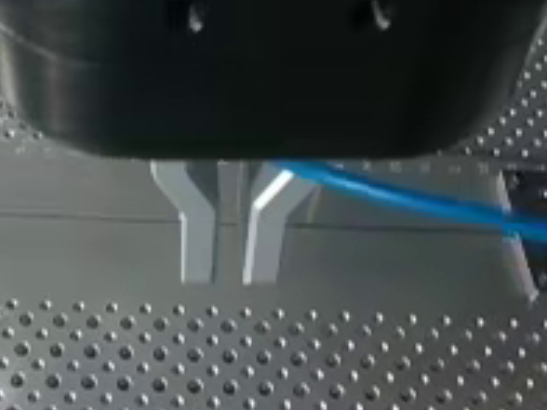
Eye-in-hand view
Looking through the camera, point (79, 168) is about 0.564 meters away.
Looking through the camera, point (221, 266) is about 0.527 meters away.
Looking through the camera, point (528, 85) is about 0.672 meters away.
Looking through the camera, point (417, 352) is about 0.513 meters away.
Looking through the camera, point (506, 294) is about 0.546 meters away.
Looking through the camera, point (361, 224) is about 0.566 meters away.
